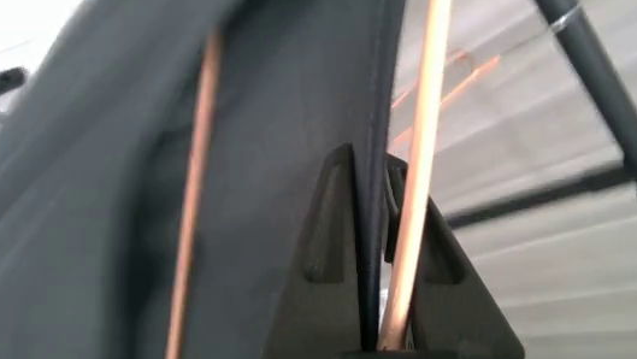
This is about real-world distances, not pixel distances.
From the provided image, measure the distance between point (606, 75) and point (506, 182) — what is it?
2.583 ft

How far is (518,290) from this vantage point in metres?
1.22

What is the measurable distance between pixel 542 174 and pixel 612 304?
0.48m

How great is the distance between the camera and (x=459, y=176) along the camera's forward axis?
1.09 meters

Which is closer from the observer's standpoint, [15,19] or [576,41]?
[576,41]

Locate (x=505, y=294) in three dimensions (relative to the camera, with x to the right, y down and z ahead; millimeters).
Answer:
(611, 376, 1249)

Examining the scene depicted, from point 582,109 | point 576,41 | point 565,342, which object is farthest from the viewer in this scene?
point 565,342

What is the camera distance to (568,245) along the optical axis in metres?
1.04

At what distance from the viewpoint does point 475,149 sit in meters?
1.02

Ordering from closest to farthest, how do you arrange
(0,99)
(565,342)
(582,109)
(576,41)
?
(576,41) < (582,109) < (0,99) < (565,342)

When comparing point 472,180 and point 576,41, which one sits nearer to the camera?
point 576,41

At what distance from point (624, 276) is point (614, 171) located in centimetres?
91.1

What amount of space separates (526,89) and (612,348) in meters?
0.90

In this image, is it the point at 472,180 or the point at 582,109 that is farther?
the point at 472,180

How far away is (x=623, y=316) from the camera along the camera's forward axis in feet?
3.56

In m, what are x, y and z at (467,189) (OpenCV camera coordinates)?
(0.428, 0.029, 1.100)

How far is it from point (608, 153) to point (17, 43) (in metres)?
1.54

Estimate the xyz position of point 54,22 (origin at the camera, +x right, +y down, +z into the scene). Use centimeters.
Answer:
(-77.5, -46.3, 115.9)

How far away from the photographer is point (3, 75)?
3.304ft

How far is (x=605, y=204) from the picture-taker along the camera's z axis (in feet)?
3.06

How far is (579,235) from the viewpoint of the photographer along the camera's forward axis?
1.01 metres

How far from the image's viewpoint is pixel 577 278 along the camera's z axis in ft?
3.58

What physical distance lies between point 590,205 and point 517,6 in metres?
0.53
